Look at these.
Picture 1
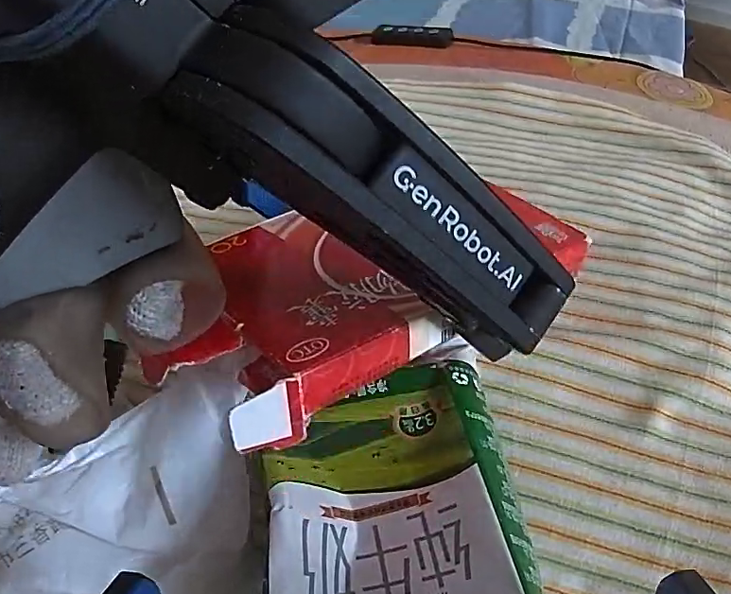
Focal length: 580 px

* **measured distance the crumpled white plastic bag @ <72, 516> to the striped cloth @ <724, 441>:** 0.216 m
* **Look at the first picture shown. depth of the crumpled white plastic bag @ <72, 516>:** 0.147 m
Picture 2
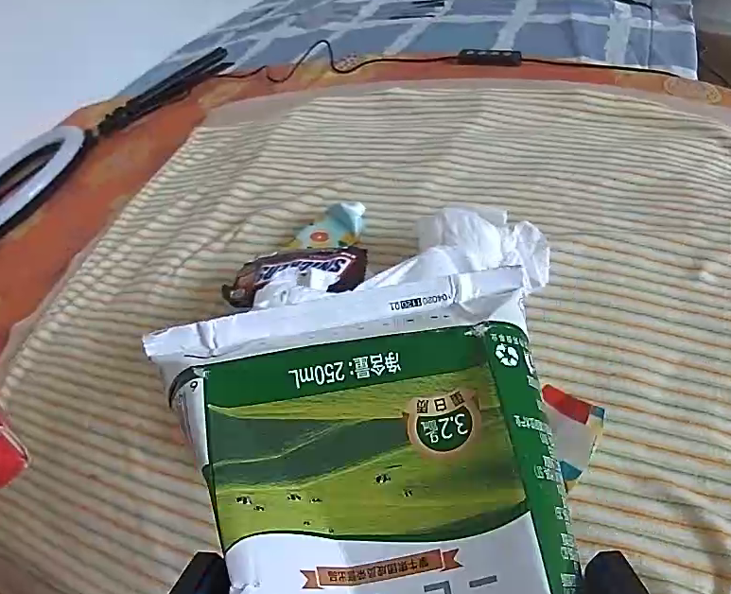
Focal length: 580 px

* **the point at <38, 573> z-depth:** 0.255 m
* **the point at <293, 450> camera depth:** 0.112 m
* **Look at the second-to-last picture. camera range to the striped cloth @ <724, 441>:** 0.171 m
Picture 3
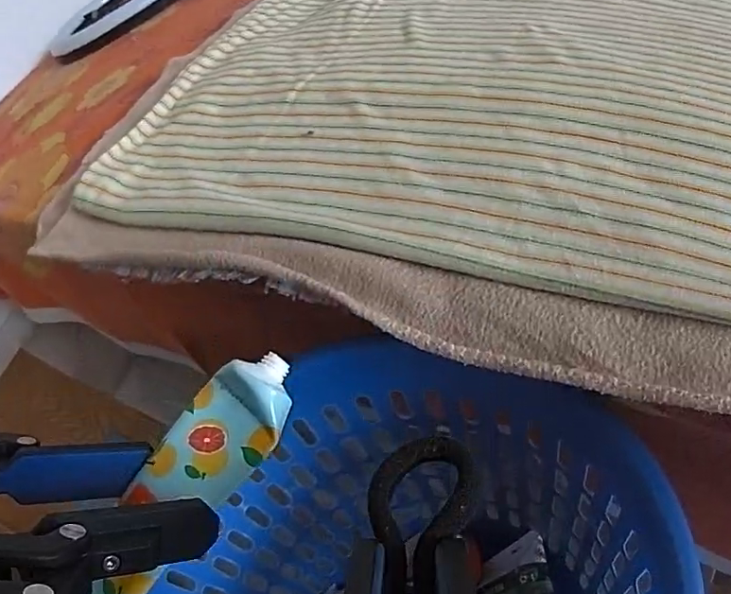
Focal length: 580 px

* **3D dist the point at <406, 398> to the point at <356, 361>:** 0.034 m
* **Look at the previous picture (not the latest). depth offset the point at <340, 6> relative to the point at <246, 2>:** -0.311 m
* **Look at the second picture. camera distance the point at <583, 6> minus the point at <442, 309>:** 0.648 m
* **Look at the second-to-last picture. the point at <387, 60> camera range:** 0.649 m
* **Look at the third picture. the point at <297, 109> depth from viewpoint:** 0.300 m
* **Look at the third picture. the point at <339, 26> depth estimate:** 0.355 m
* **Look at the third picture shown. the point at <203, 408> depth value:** 0.183 m
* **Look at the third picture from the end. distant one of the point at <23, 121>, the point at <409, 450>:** the point at <409, 450>
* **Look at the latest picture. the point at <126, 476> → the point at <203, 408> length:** 0.036 m
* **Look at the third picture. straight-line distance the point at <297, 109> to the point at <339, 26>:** 0.097 m
